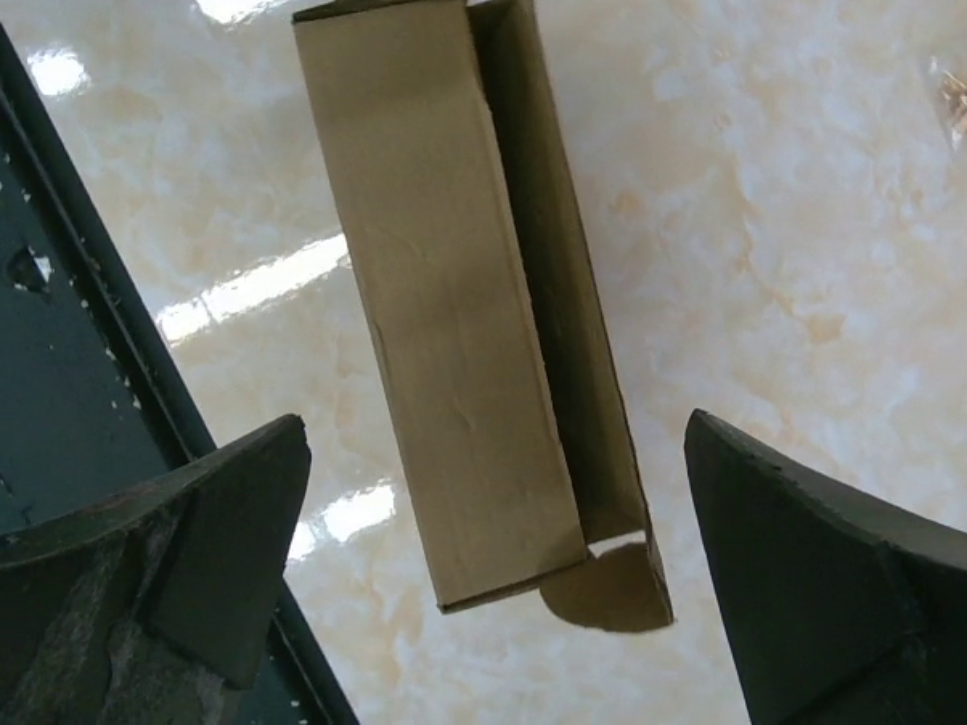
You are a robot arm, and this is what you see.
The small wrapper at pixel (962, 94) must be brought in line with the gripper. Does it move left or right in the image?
Left
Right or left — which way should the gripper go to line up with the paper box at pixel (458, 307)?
Left
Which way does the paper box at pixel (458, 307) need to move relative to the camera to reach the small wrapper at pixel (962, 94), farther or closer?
Farther
